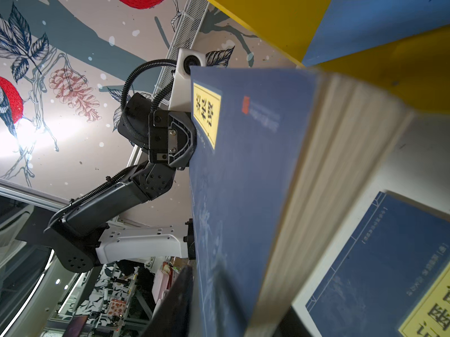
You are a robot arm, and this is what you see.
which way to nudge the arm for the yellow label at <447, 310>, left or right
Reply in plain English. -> With the gripper as reference, the yellow label at <447, 310> sits to the right.
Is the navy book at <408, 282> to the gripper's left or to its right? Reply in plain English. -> To bring the tool in line with the navy book at <408, 282>, nudge it right.
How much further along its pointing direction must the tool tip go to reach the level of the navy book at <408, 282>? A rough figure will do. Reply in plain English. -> The gripper's remaining advance to be level with the navy book at <408, 282> is 0.05 meters.
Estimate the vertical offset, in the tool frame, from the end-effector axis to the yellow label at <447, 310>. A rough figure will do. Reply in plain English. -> The TCP, moving up or down in the gripper's frame to center on the yellow label at <447, 310>, needs to go 0.08 meters down.
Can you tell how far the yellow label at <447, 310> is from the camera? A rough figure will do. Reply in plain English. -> Along the camera's viewing axis, the yellow label at <447, 310> is 0.16 meters out.
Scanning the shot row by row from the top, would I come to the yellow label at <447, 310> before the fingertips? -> No.
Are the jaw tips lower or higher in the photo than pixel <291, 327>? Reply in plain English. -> In the photo, the jaw tips appear higher than pixel <291, 327>.
